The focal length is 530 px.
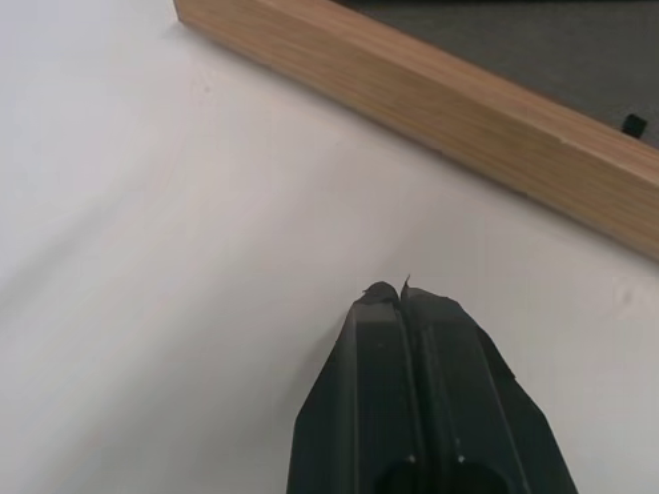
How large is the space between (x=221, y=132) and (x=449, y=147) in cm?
5.5

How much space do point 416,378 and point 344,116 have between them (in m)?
0.079

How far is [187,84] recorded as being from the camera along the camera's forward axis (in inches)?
5.35

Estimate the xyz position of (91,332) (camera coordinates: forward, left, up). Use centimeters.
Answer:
(10.7, 4.8, -1.7)

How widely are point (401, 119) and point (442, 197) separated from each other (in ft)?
0.066

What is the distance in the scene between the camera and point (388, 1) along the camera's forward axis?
4.68 inches

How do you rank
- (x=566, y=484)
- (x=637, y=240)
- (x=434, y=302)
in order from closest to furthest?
(x=566, y=484) < (x=434, y=302) < (x=637, y=240)

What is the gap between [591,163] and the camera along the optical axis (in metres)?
0.102

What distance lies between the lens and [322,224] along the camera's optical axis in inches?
4.59

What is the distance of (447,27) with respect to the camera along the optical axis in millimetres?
116

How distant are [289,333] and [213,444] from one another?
2.4cm

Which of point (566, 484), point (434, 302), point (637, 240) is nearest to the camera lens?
point (566, 484)

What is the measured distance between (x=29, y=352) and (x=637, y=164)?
0.414 ft

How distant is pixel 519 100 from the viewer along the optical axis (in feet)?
0.351

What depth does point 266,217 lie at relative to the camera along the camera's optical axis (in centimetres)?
11.8

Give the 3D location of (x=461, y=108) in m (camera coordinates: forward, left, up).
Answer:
(0.109, -0.028, 0.029)

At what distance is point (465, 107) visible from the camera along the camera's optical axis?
10.8cm

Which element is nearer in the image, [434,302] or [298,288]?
[434,302]

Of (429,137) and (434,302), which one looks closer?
(434,302)

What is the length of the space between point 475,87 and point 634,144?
35 millimetres

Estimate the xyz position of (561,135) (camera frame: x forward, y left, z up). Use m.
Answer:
(0.103, -0.046, 0.022)

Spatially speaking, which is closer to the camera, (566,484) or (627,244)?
(566,484)

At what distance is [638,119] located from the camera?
0.110m
